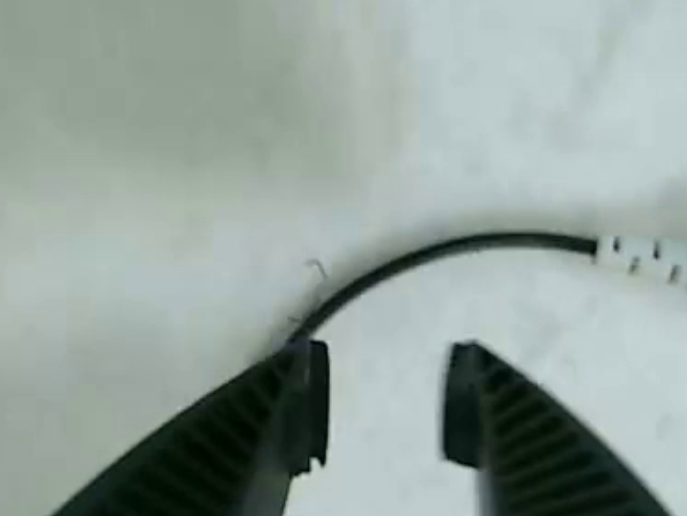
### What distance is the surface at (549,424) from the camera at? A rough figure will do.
about 11cm

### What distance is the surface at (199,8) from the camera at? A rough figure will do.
about 15cm

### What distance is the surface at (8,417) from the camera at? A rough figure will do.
about 17cm

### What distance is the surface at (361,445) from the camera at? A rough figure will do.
about 17cm

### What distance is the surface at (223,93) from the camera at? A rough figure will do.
about 16cm

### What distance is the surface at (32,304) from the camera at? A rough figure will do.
about 17cm

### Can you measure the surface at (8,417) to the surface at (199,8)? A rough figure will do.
about 9cm

